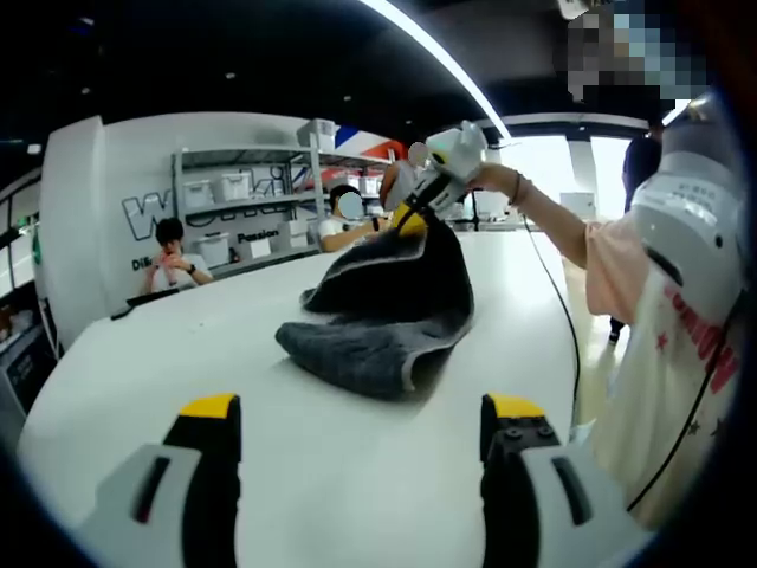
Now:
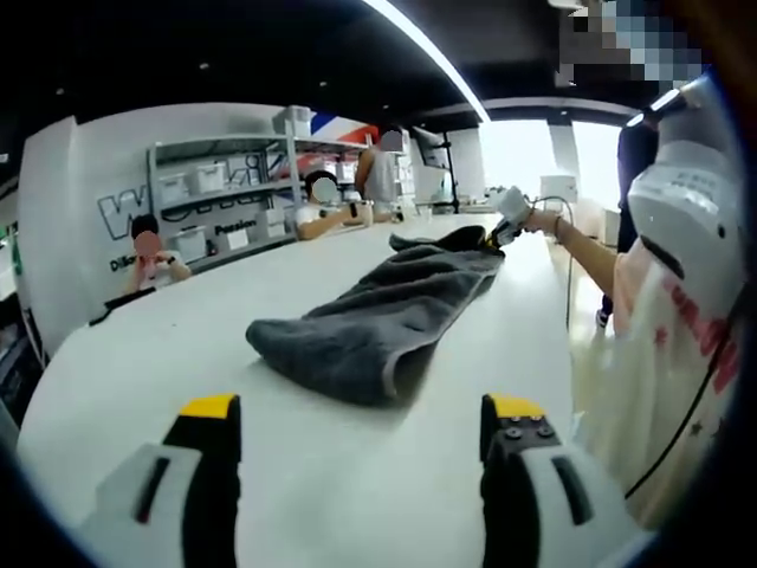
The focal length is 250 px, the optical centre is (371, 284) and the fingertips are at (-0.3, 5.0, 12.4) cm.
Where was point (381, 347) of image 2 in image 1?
[401, 348]
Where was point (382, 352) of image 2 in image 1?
[401, 352]
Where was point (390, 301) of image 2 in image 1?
[410, 309]
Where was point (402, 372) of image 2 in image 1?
[420, 371]
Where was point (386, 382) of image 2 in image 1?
[404, 379]
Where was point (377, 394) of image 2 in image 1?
[396, 389]
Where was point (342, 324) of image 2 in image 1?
[366, 329]
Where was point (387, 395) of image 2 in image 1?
[405, 390]
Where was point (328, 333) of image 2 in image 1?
[353, 335]
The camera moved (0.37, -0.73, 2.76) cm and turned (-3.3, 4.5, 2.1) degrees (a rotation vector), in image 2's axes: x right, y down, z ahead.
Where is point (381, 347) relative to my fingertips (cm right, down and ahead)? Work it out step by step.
In image 1: (401, 348)
Lens distortion: small
With the camera's turn undone = (401, 348) rotated by (3.3, -4.5, -2.1) degrees = (383, 332)
Parallax in y = 332 − 347 = -15 px
Pixels from centre = 332 − 284 = 48 px
Depth = (focal length × move down − pixels from centre × move ahead) / parallax = (250 × (-0.73) − 48 × 2.76) / (-15) = (-182.5 − 132.48) / (-15) = -314.98 / (-15) = 21.0 cm
Right of the camera = (x − centre x) × depth / focal length = (381 − 371) × 21.0 / 250 = 0.8 cm
Down from the camera = (y − centre y) × depth / focal length = (347 − 284) × 21.0 / 250 = 5.3 cm
From the fingertips = (right, down, depth) − fingertips = (0.8, 5.3, 21.0) − (-0.3, 5.0, 12.4) = (1.1, 0.3, 8.6) cm
Between the fingers? no
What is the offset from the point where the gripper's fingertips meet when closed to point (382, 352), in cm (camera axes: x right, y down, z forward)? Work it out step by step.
In image 1: (401, 352)
Lens distortion: small
With the camera's turn undone = (401, 352) rotated by (3.3, -4.5, -2.1) degrees = (383, 336)
Parallax in y = 336 − 352 = -16 px
Pixels from centre = 336 − 284 = 52 px
Depth = (focal length × move down − pixels from centre × move ahead) / parallax = (250 × (-0.73) − 52 × 2.76) / (-16) = (-182.5 − 143.52) / (-16) = -326.02 / (-16) = 20.4 cm
Right of the camera ≈ 0.9 cm
Down from the camera ≈ 5.7 cm
From the fingertips = (right, down, depth) − fingertips = (0.9, 5.7, 20.4) − (-0.3, 5.0, 12.4) = (1.2, 0.7, 8.0) cm
Between the fingers? no
